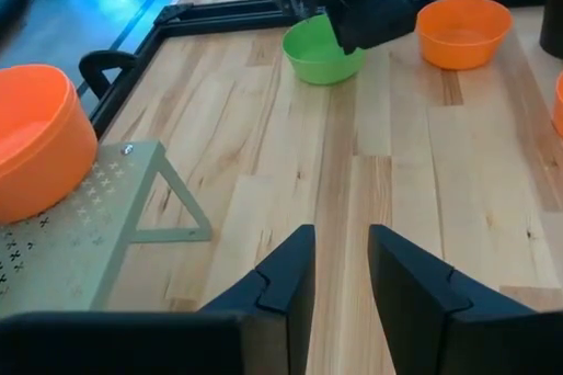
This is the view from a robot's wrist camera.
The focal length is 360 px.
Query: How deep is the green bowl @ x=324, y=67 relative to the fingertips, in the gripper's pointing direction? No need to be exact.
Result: Something like 39 cm.
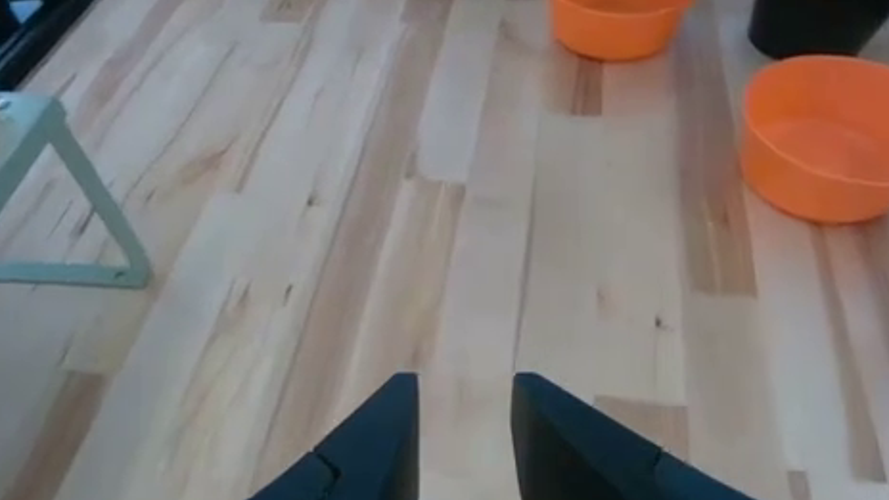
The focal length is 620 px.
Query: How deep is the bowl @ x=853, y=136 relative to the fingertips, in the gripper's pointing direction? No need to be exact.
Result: Something like 33 cm.
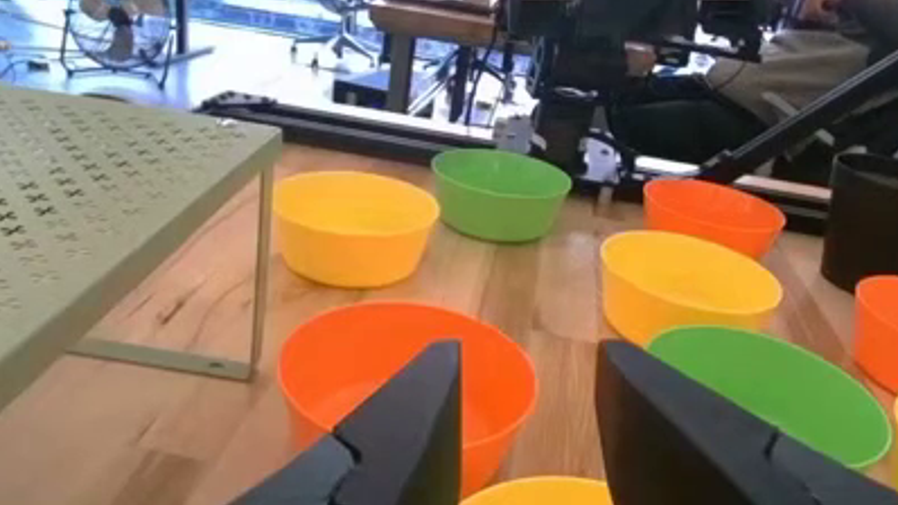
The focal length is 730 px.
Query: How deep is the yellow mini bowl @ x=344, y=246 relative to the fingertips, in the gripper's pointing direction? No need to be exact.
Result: Something like 35 cm.
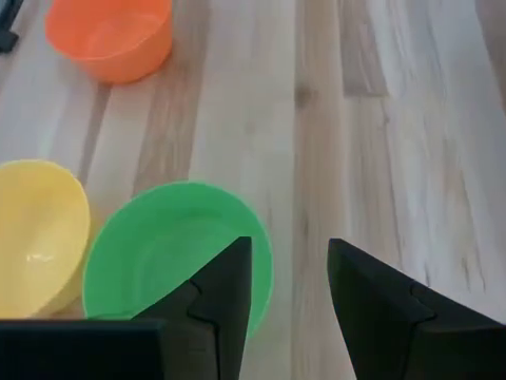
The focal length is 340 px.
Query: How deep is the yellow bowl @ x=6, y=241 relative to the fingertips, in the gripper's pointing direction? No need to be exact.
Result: Something like 15 cm.
